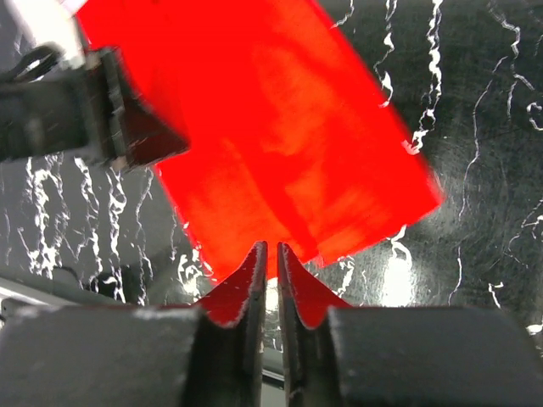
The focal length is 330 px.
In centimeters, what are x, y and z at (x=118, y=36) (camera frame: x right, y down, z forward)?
(-17.8, -19.3, 37.3)

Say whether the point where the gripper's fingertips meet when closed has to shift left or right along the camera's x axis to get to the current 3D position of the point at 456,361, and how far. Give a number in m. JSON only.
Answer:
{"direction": "right", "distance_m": 0.019}

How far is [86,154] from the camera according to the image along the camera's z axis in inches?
10.97

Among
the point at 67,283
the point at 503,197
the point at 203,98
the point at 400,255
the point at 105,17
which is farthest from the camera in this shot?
the point at 67,283

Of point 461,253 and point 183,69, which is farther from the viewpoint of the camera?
point 183,69

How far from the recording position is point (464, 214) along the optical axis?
10.96 inches

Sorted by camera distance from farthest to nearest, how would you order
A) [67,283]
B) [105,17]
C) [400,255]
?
[67,283]
[105,17]
[400,255]

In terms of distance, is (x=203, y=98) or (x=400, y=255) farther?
(x=203, y=98)

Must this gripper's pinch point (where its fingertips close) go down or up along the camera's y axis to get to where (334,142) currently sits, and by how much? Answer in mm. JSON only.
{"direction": "up", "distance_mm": 79}

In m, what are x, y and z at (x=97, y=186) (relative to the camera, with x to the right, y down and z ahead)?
(-0.228, -0.026, 0.424)

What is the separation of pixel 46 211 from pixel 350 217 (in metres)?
0.42

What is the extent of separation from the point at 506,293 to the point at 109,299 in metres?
0.45

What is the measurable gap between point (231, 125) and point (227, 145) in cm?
2.1

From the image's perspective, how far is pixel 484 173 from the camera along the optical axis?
0.883ft

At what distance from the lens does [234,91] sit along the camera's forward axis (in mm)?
331

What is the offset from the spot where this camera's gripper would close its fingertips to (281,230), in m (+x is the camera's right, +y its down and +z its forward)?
(0.008, 0.003, 0.177)

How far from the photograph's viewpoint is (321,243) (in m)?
0.32

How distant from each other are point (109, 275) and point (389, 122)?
15.25 inches

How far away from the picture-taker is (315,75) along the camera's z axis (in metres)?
0.30

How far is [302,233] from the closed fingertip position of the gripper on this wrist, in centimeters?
17.7

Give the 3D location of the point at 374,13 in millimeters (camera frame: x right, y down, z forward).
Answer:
(85, -166, 282)

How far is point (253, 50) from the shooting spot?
31.7 cm

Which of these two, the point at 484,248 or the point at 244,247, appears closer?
the point at 484,248

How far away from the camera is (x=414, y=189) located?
28.5 cm

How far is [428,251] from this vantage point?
11.51 inches

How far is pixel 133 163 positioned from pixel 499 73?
1.007 feet

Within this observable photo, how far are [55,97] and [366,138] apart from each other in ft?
0.81
